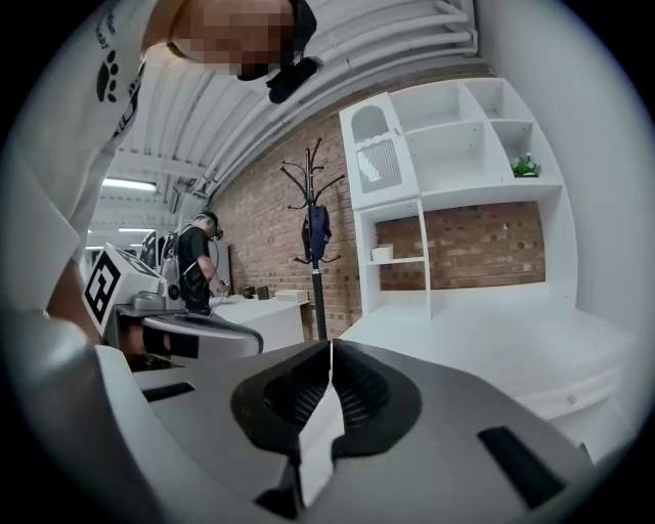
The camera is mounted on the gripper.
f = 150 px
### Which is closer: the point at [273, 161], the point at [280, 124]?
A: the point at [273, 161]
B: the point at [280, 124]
B

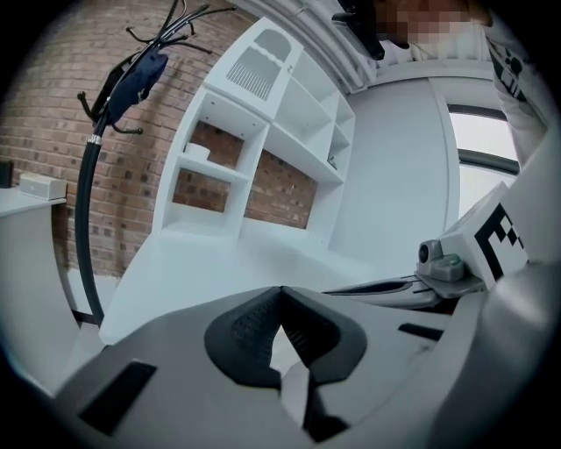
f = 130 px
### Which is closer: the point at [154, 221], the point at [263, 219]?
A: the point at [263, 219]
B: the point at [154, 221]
B

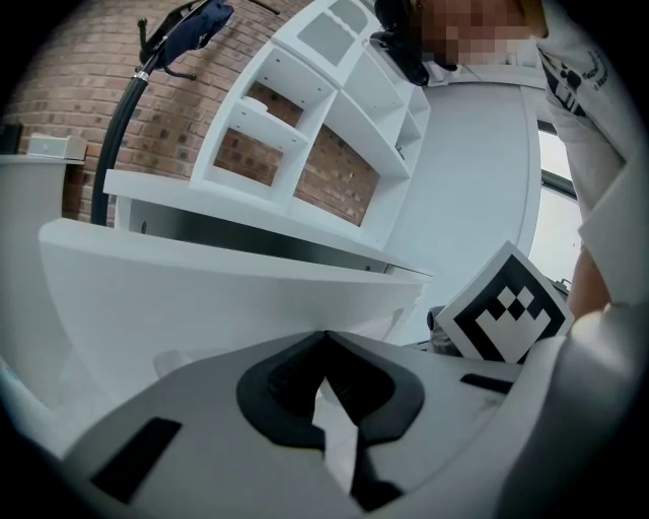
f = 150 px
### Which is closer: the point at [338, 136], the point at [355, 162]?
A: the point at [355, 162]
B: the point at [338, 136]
B

